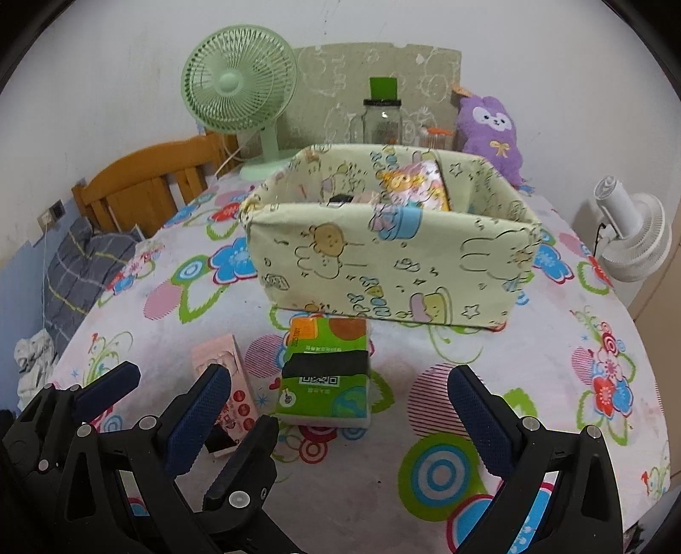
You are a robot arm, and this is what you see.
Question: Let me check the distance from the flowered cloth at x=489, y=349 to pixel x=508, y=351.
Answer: 1.8 cm

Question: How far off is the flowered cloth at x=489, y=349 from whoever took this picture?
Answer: 17.7 cm

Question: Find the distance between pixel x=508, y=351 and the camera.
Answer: 17.3 cm

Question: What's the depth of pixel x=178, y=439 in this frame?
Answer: 6.3 cm

